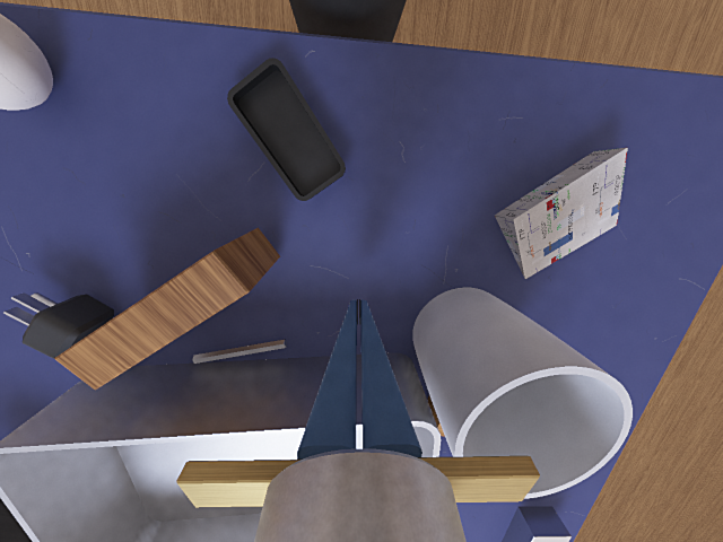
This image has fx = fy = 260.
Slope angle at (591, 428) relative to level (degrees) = 90°
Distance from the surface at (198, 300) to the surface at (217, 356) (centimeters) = 9.8 centimeters
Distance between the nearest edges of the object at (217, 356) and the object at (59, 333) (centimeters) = 6.0 centimeters
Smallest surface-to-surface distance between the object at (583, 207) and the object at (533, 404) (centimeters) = 2.6 centimeters
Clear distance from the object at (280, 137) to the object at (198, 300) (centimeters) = 3.5 centimeters
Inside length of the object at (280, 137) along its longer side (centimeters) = 6.3 centimeters
